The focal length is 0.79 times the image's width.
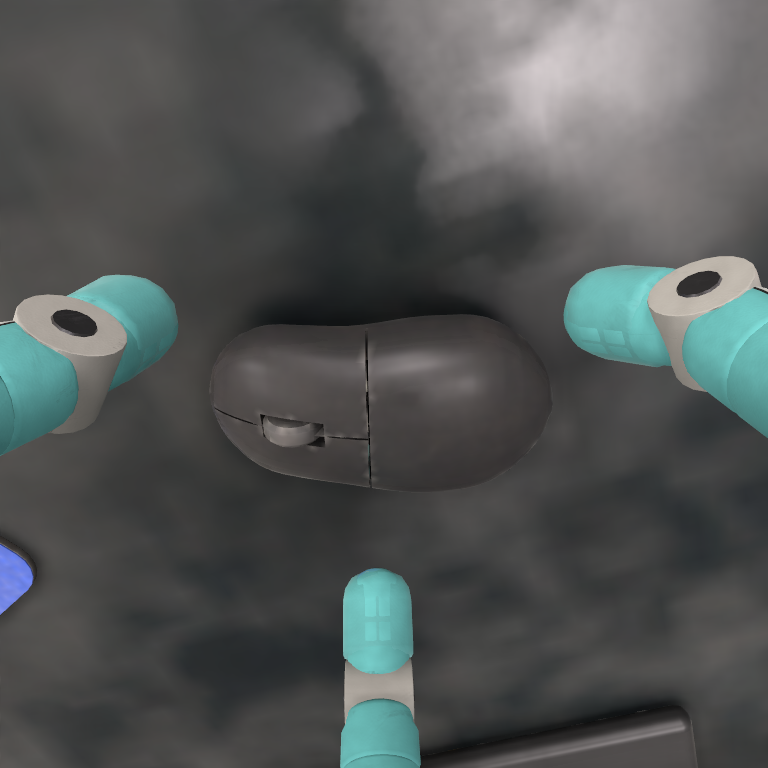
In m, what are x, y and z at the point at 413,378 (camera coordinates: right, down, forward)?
(0.008, -0.002, 0.176)

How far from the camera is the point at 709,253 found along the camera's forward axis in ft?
0.65

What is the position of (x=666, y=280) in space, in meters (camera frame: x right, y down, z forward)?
(0.059, -0.021, 0.127)

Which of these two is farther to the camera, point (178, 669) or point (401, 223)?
point (178, 669)

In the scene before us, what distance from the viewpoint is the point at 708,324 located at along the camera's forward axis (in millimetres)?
111

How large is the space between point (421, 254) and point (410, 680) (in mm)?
128

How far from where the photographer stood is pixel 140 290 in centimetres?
13.7

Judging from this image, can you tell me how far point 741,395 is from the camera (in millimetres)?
102

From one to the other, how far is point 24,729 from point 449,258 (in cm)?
31.4

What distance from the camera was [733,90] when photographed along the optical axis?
17.5cm

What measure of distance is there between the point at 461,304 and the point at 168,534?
15.0 centimetres

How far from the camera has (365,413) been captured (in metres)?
0.18

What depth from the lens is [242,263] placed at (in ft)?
0.65

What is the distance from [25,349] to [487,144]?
13.6 cm

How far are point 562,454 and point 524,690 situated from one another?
13.9 cm

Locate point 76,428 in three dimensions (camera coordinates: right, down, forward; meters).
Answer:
(-0.061, 0.009, 0.122)

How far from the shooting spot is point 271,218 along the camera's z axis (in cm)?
19.0

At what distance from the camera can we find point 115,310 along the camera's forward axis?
126mm

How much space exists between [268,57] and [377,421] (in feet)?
0.35

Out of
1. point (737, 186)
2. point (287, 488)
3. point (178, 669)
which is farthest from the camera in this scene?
point (178, 669)

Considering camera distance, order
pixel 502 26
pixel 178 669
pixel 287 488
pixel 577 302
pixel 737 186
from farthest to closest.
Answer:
pixel 178 669
pixel 287 488
pixel 737 186
pixel 502 26
pixel 577 302

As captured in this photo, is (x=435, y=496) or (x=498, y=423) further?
(x=435, y=496)
